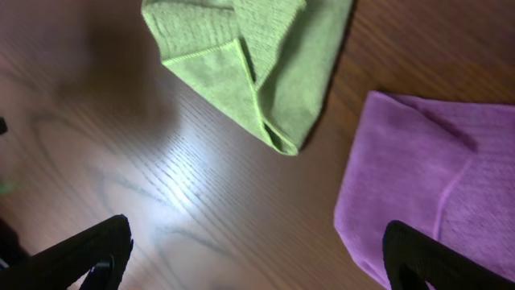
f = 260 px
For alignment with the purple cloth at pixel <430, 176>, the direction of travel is right.
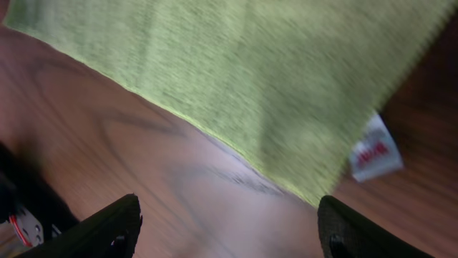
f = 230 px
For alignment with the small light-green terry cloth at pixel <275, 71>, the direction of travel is right.
